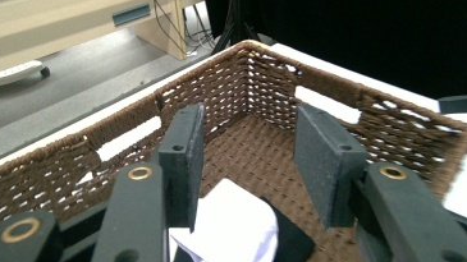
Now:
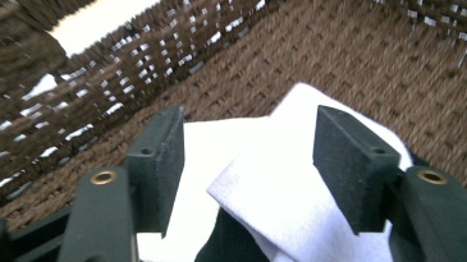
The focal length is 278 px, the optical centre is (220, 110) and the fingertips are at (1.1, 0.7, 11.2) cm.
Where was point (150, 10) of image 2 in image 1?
[147, 137]
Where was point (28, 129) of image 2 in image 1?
[72, 203]
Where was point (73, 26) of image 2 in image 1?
[108, 147]
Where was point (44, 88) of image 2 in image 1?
[86, 179]
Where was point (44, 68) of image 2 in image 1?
[89, 168]
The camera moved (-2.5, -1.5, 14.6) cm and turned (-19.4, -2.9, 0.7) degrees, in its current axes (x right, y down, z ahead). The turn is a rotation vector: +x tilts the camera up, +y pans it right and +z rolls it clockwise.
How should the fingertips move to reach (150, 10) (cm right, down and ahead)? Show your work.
Match in image 1: (147, 137)
Lens distortion: small
Without the rotation = (147, 137) rotated by (19.4, 2.9, -0.7) degrees = (160, 43)
Disparity in y = 43 - 10 = 33 px
Pixels from centre = 43 - 110 = -67 px
Depth = (focal length * move down - pixels from centre * move ahead) / disparity = (278 * (-1.5) - (-67) * 14.6) / 33 = (-417 - (-978.2)) / 33 = 561.2 / 33 = 17.0 cm
Right of the camera = (x - centre x) * depth / focal length = (150 - 220) * 17.0 / 278 = -4.3 cm
Down from the camera = (y - centre y) * depth / focal length = (10 - 110) * 17.0 / 278 = -6.1 cm
Offset = (right, down, depth) - fingertips = (-4.3, -6.1, 17.0) - (1.1, 0.7, 11.2) = (-5.4, -6.8, 5.8) cm
Would the fingertips close on that exact spot? no
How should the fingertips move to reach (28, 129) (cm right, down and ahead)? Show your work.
Match in image 1: (72, 203)
Lens distortion: small
Without the rotation = (72, 203) rotated by (19.4, 2.9, -0.7) degrees = (97, 106)
Disparity in x = 97 - 28 = 69 px
Pixels from centre = 97 - 220 = -123 px
Depth = (focal length * move right - pixels from centre * move ahead) / disparity = (278 * (-2.5) - (-123) * 14.6) / 69 = (-695 - (-1795.8)) / 69 = 1100.8 / 69 = 16.0 cm
Right of the camera = (x - centre x) * depth / focal length = (28 - 220) * 16.0 / 278 = -11.1 cm
Down from the camera = (y - centre y) * depth / focal length = (129 - 110) * 16.0 / 278 = 1.1 cm
Offset = (right, down, depth) - fingertips = (-11.1, 1.1, 16.0) - (1.1, 0.7, 11.2) = (-12.2, 0.4, 4.8) cm
Would the fingertips close on that exact spot? no
